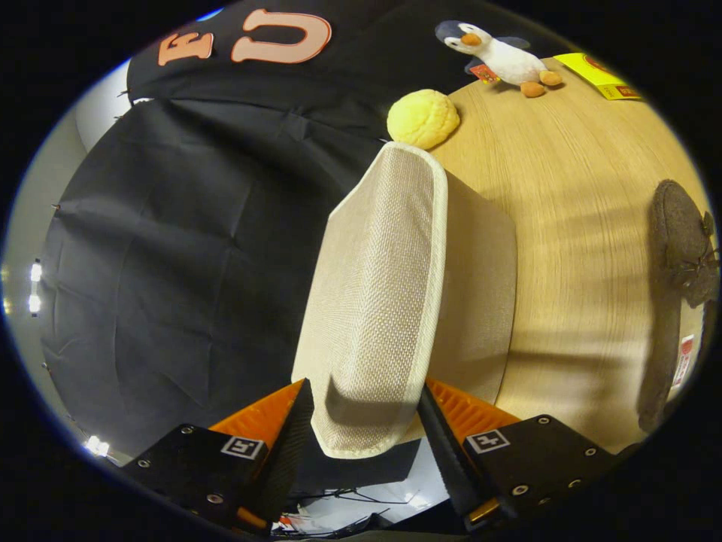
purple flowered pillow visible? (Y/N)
N

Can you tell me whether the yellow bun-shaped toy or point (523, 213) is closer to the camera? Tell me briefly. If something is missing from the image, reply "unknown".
Going with point (523, 213).

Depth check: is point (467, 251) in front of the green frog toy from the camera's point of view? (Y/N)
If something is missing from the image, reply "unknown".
unknown

